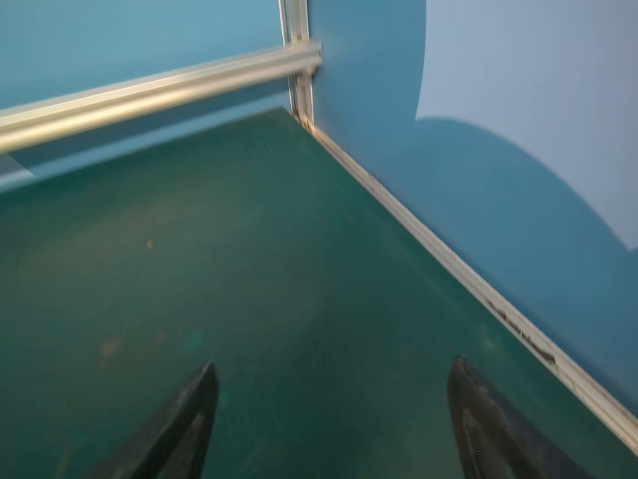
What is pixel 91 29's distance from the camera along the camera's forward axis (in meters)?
0.31

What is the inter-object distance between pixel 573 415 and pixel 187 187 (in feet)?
1.43

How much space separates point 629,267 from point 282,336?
0.26 meters

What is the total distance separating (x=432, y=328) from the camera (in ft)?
0.78

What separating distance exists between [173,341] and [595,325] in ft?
1.15

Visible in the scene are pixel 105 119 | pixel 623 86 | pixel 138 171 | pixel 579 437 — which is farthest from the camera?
pixel 138 171

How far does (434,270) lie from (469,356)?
77mm

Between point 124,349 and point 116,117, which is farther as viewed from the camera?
point 116,117

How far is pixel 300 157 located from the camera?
38.7 centimetres

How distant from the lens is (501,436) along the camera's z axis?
0.07m

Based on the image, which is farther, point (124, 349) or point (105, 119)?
point (105, 119)

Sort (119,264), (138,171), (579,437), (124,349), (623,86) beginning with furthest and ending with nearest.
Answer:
1. (138,171)
2. (119,264)
3. (124,349)
4. (579,437)
5. (623,86)

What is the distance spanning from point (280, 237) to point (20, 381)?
9.23 inches

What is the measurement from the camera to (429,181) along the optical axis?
306 millimetres

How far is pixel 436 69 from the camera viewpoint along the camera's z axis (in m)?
0.24

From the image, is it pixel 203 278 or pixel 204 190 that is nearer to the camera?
pixel 203 278

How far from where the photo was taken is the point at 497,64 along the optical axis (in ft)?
0.65

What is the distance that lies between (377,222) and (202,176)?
9.66 inches

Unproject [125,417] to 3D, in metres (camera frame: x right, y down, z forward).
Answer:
(-0.142, 0.122, 0.213)

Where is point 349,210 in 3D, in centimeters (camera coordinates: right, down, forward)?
(3.8, -3.5, 32.4)

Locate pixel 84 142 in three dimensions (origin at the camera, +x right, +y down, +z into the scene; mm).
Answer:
(-326, -127, 377)

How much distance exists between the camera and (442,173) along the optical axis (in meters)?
0.29

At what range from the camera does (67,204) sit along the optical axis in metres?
0.35
